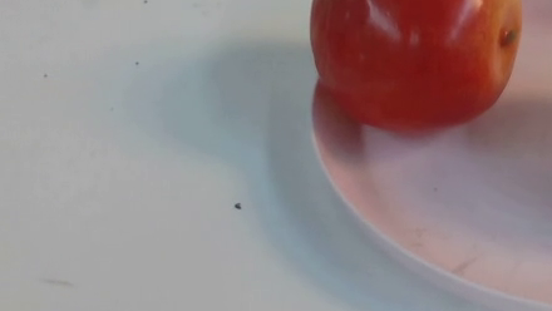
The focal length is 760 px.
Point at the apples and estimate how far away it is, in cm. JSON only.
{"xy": [414, 25], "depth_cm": 25.0}
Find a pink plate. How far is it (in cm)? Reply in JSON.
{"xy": [443, 208], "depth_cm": 27.5}
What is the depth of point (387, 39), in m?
0.253
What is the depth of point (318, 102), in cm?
29.8
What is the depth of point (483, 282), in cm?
25.1
